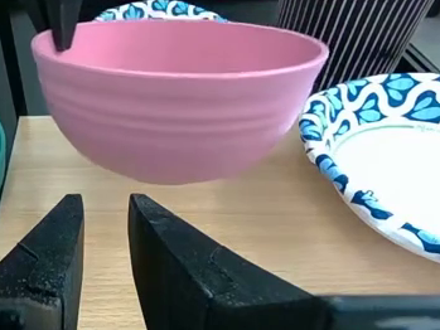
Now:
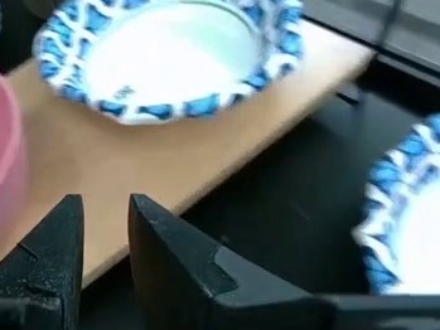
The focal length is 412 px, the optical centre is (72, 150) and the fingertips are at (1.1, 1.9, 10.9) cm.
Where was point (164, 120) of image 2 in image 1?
[428, 252]
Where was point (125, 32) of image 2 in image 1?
[392, 136]
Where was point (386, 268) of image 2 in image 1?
out of view
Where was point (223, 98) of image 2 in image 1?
out of view
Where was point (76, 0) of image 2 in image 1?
[364, 83]
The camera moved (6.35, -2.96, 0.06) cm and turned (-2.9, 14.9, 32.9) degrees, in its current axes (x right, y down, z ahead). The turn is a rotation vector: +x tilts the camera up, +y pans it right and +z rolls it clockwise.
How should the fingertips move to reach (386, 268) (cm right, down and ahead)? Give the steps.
In image 1: out of view, so can't triangulate
Estimated depth ≈ 20.1 cm
Right of the camera ≈ 15.6 cm
Down from the camera ≈ 5.9 cm
From the fingertips = (right, down, depth) - fingertips = (15.6, 5.9, 20.1) - (1.1, 1.9, 10.9) = (14.5, 4.0, 9.2) cm
If I closed now, would that point be between the fingertips? no
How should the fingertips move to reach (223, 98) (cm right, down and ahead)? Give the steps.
In image 1: out of view, so can't triangulate
Estimated depth ≈ 22.5 cm
Right of the camera = (x - centre x) · depth / focal length = (223 - 72) · 22.5 / 412 = 8.2 cm
Down from the camera = (y - centre y) · depth / focal length = (98 - 150) · 22.5 / 412 = -2.8 cm
From the fingertips = (right, down, depth) - fingertips = (8.2, -2.8, 22.5) - (1.1, 1.9, 10.9) = (7.1, -4.7, 11.6) cm
If I closed now, would that point be between the fingertips? no
